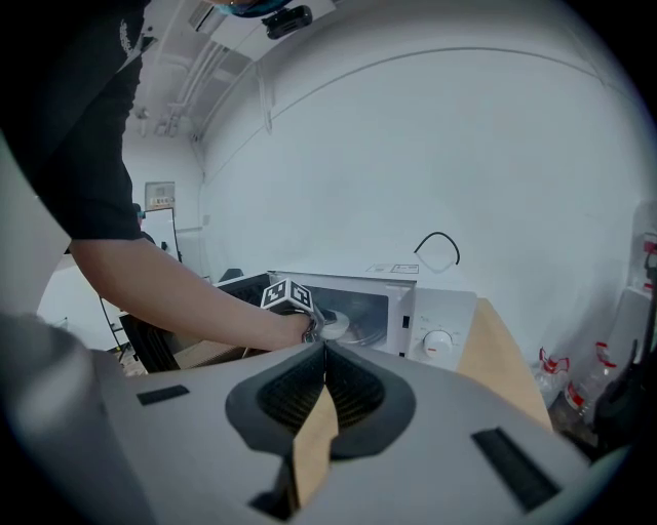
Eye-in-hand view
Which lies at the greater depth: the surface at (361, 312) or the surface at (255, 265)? The surface at (255, 265)
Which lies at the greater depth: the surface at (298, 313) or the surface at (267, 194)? The surface at (267, 194)
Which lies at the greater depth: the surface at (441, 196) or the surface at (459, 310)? The surface at (441, 196)
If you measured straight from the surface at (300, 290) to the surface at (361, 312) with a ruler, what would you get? 265 mm
